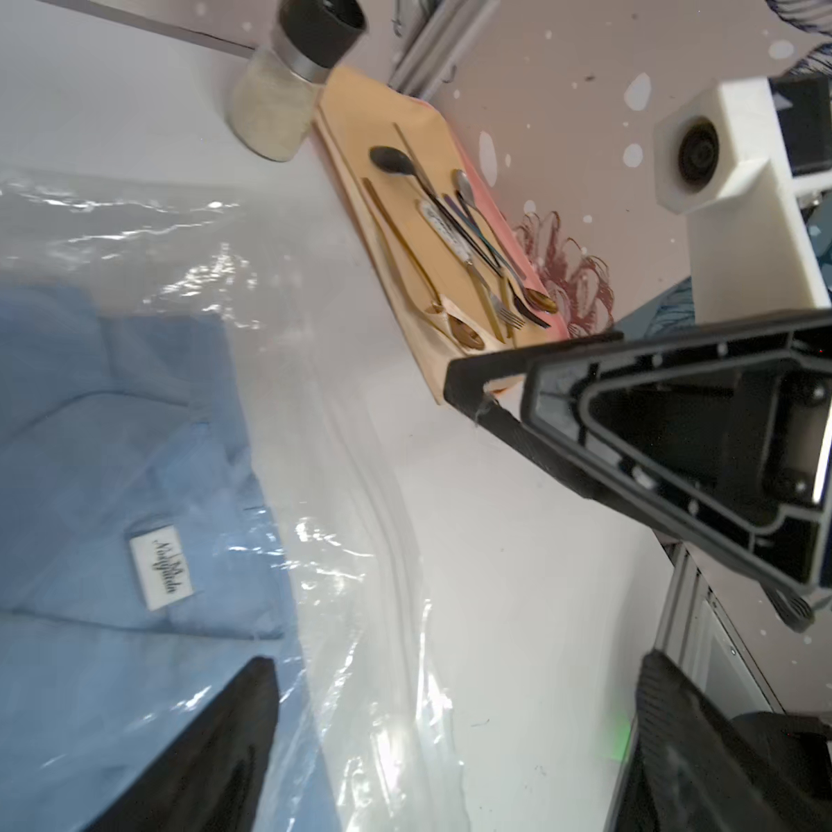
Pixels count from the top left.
Query: Answer true or false: in the wrist camera view, the gripper is to the left of the white label at (158, 552).
Result: false
Query: From the camera's view, to sweep the white label at (158, 552) away from the gripper, do you sweep to the right?
Result: no
